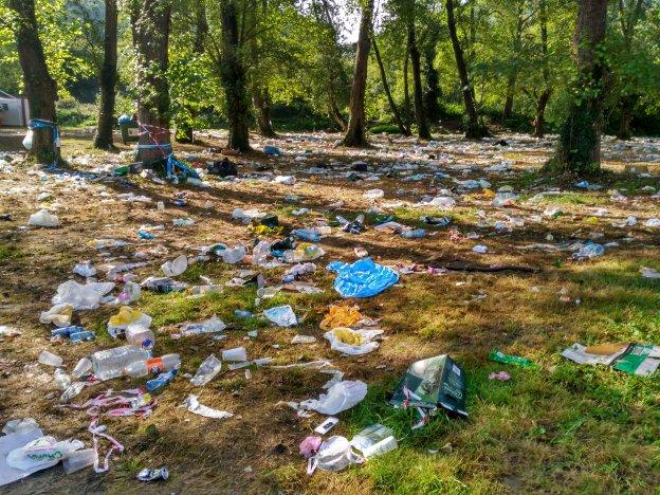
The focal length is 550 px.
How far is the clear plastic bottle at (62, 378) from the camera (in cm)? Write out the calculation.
Edge pixels: (55, 369), (69, 385)
True size ≈ 11.8 cm
Apparent size = √((69 − 55)² + (385 − 369)²) = 21 px
Depth = focal length × true size / apparent size = 550 × 11.8 / 21 = 309.0 cm
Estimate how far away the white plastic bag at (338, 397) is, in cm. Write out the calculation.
Edge pixels: (300, 404), (367, 385)
True size ≈ 34.5 cm
Apparent size = √((367 − 300)² + (404 − 385)²) = 70 px
Depth = focal length × true size / apparent size = 550 × 34.5 / 70 = 271.1 cm
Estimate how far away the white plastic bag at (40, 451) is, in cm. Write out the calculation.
Edge pixels: (13, 468), (77, 439)
True size ≈ 30.0 cm
Apparent size = √((77 − 13)² + (468 − 439)²) = 70 px
Depth = focal length × true size / apparent size = 550 × 30.0 / 70 = 235.7 cm
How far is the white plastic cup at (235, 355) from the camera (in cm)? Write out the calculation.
Edge pixels: (221, 357), (246, 353)
True size ≈ 14.9 cm
Apparent size = √((246 − 221)² + (357 − 353)²) = 25 px
Depth = focal length × true size / apparent size = 550 × 14.9 / 25 = 327.8 cm
